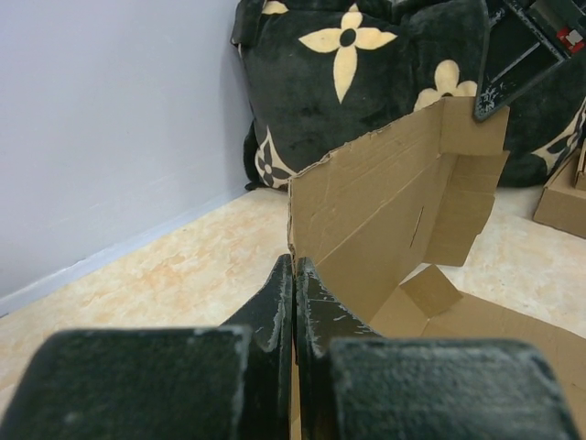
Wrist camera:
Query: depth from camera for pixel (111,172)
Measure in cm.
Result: It's about 59.1 centimetres away.
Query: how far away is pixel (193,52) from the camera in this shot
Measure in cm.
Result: 60.4 centimetres.
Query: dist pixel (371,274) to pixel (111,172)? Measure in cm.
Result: About 47.8 centimetres.
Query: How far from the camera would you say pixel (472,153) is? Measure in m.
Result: Approximately 0.353 metres.
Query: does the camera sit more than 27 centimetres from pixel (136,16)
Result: yes
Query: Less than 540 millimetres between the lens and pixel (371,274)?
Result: yes
